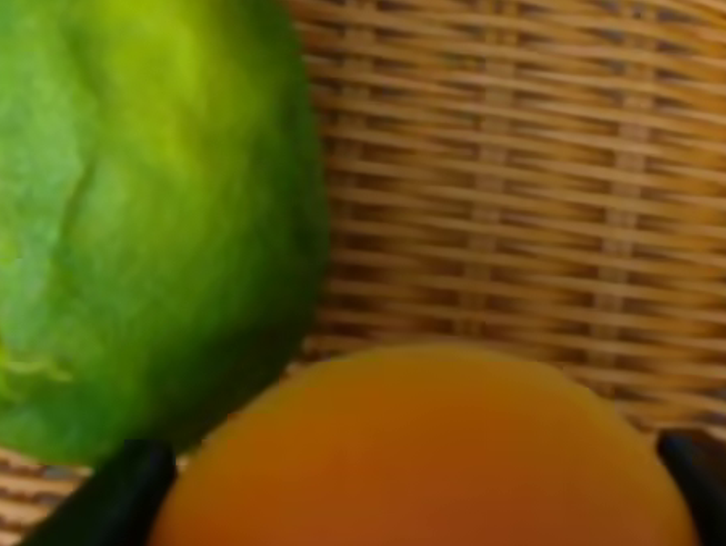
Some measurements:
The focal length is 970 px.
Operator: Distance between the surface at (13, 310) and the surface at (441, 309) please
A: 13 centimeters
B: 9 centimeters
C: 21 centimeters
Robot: B
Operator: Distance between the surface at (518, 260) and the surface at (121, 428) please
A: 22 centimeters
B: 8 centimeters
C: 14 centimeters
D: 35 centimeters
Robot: B
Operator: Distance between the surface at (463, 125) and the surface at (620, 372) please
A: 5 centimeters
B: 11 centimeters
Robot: A
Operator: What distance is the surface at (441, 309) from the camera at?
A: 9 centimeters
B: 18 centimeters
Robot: B
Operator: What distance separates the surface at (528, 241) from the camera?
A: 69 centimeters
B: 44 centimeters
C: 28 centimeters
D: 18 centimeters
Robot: D
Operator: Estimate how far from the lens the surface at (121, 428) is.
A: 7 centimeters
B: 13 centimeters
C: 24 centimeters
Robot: B
